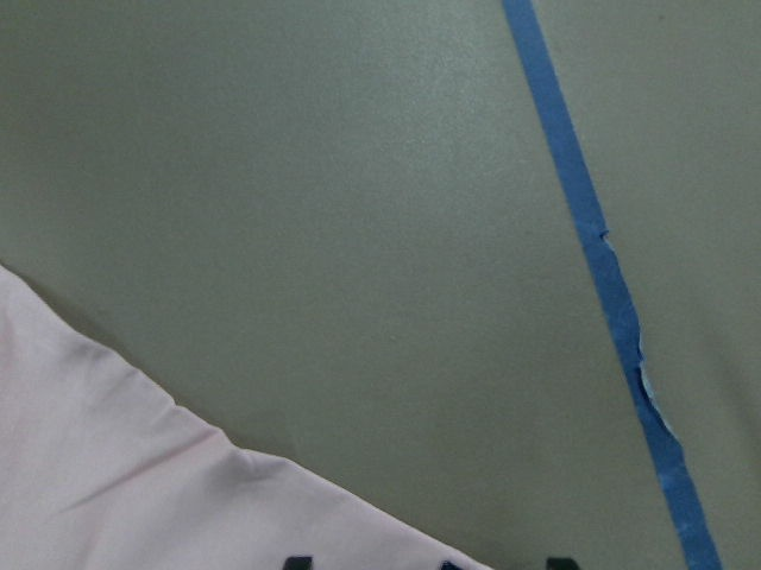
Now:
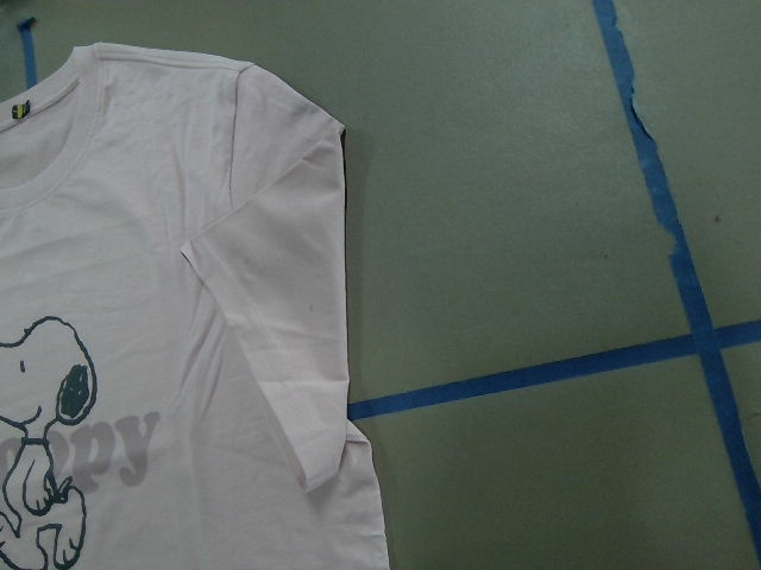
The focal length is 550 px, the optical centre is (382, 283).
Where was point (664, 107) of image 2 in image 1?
[686, 380]
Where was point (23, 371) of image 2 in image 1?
out of view
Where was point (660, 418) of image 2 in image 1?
out of view
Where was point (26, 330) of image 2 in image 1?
out of view
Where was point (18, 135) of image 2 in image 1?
out of view
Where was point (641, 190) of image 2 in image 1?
[661, 522]
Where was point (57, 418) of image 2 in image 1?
out of view
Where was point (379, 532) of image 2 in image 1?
out of view
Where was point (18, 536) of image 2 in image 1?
out of view
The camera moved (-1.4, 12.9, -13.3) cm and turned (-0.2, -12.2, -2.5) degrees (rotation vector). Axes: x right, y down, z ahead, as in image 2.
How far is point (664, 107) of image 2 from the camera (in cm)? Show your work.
Same point in image 1: (686, 380)
Lens distortion: small
Corrected for the turn = (686, 380) rotated by (0.2, 12.2, 2.5) degrees = (856, 412)
Parallax in y = 412 - 107 = 305 px
Pixels from centre = 412 - 283 = 129 px
Depth = (focal length × move down - pixels from centre × move ahead) / parallax = (550 × 12.9 - 129 × (-13.3)) / 305 = (7095 - (-1715.7)) / 305 = 8810.7 / 305 = 28.9 cm
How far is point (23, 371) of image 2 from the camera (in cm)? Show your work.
Same point in image 1: out of view, so can't triangulate
Estimated depth ≈ 39.2 cm
